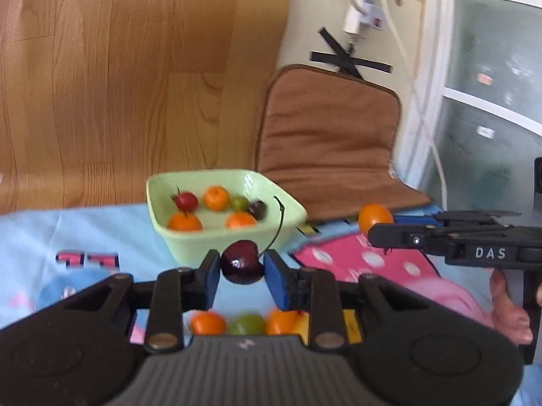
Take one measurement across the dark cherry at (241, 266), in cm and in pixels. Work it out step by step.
Physical span: about 2.3 cm
Edges: (235, 242), (246, 284)
Span in pixels = sqrt((246 - 235)^2 + (284 - 242)^2) = 43 px
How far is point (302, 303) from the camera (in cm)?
10.2
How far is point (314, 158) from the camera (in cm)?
54.7
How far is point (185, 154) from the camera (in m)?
0.47
